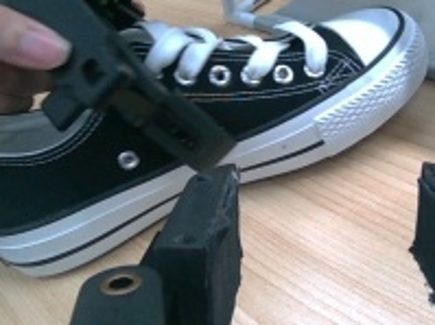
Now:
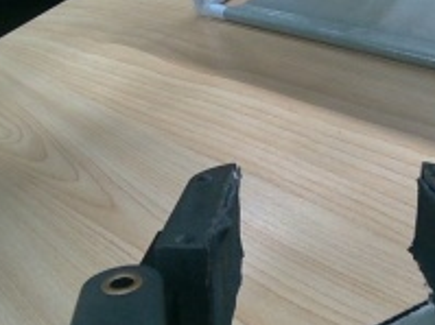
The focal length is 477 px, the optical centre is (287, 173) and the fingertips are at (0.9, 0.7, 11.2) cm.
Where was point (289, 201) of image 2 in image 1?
[321, 215]
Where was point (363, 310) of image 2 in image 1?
out of view
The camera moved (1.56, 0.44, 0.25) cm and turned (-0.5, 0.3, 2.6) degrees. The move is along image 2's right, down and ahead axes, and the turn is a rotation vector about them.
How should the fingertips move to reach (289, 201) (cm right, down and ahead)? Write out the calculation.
Same point in image 1: (321, 215)
Lens distortion: small
With the camera's turn undone = (321, 215) rotated by (0.5, -0.3, -2.6) degrees = (320, 209)
Disparity in x = 320 - 289 = 31 px
Pixels from centre = 320 - 287 = 33 px
Depth = (focal length * move right - pixels from centre * move ahead) / disparity = (477 * 1.56 - 33 * 0.25) / 31 = (744.12 - 8.25) / 31 = 735.87 / 31 = 23.7 cm
Right of the camera = (x - centre x) * depth / focal length = (289 - 287) * 23.7 / 477 = 0.1 cm
Down from the camera = (y - centre y) * depth / focal length = (201 - 173) * 23.7 / 477 = 1.4 cm
Offset = (right, down, depth) - fingertips = (0.1, 1.4, 23.7) - (0.9, 0.7, 11.2) = (-0.8, 0.7, 12.5) cm
Would the fingertips close on that exact spot? no
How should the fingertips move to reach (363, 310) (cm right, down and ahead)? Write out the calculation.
Same point in image 1: out of view, so can't triangulate
Estimated depth ~ 19.1 cm
Right of the camera = (x - centre x) * depth / focal length = (363 - 287) * 19.1 / 477 = 3.0 cm
Down from the camera = (y - centre y) * depth / focal length = (310 - 173) * 19.1 / 477 = 5.5 cm
Offset = (right, down, depth) - fingertips = (3.0, 5.5, 19.1) - (0.9, 0.7, 11.2) = (2.1, 4.8, 7.9) cm
Would the fingertips close on that exact spot? no
